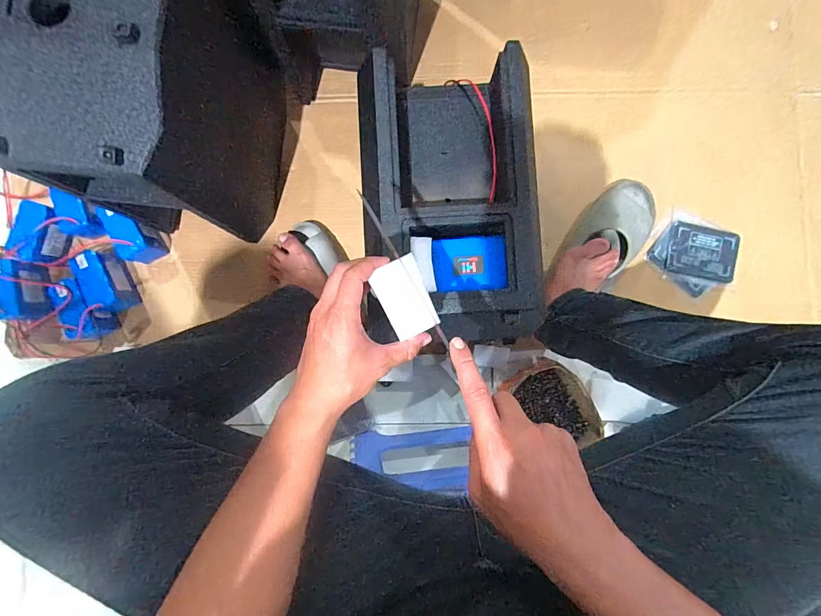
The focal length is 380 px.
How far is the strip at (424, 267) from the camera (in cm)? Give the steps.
Opposite edges: (423, 237), (428, 292)
Physical size ~ 7.1 cm
Size in pixels = sqrt((428 - 423)**2 + (292 - 237)**2) = 55 px
Distance = focal length * physical size / size in pixels = 380 * 7.1 / 55 = 49.1 cm
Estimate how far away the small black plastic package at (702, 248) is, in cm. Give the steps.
Opposite edges: (669, 245), (736, 260)
Physical size ~ 14.4 cm
Size in pixels = sqrt((736 - 669)**2 + (260 - 245)**2) = 69 px
Distance = focal length * physical size / size in pixels = 380 * 14.4 / 69 = 79.3 cm
